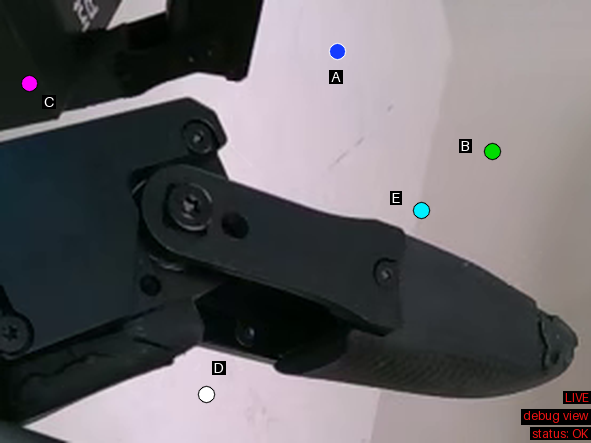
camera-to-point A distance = 667 mm
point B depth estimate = 895 mm
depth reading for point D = 474 mm
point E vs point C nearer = Point C
